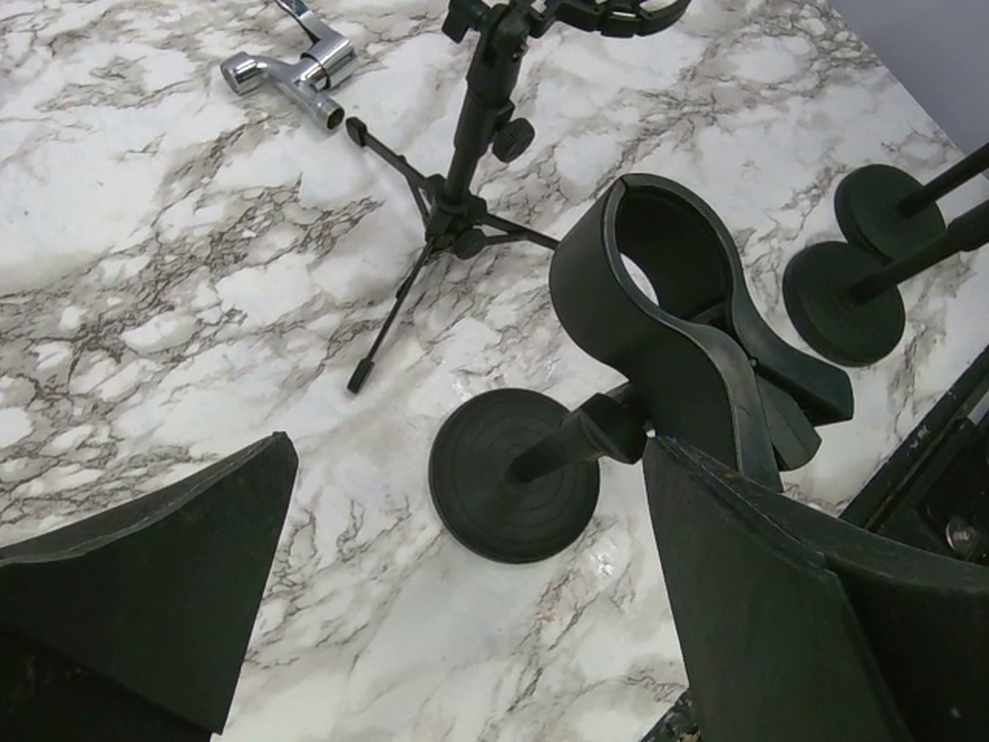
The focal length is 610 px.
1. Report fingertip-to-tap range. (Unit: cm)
37.3
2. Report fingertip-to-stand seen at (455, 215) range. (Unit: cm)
23.8
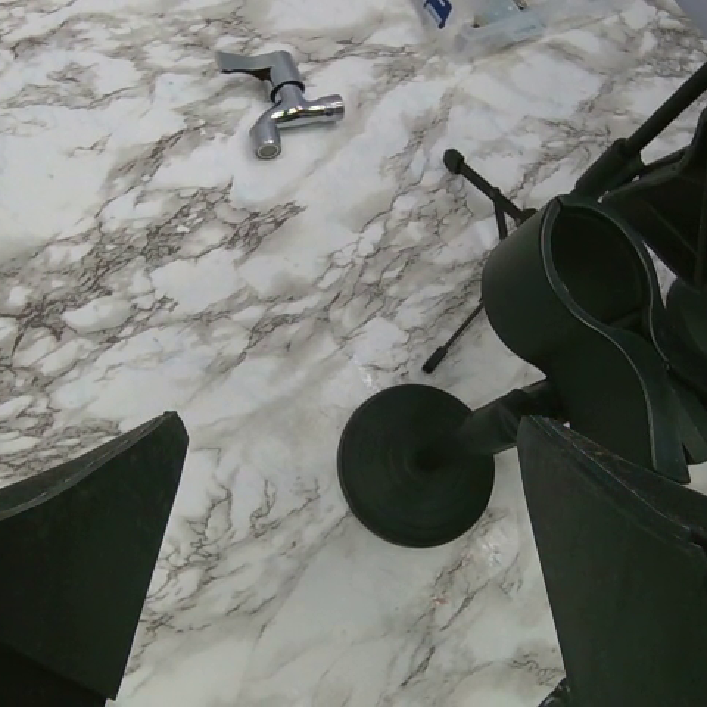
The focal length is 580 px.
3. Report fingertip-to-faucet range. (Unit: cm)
36.5
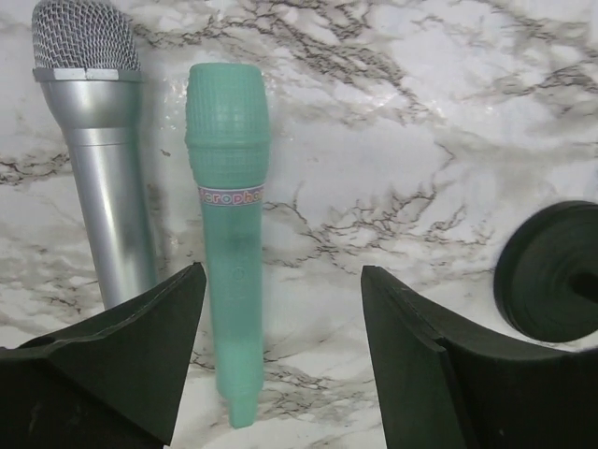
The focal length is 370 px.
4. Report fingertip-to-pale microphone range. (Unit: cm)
12.4
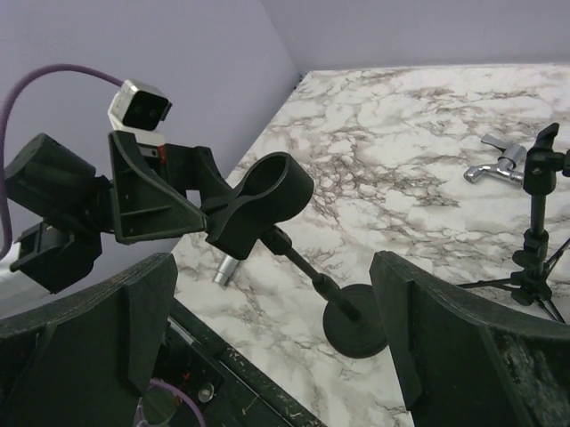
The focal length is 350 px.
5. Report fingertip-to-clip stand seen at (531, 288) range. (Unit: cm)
37.0
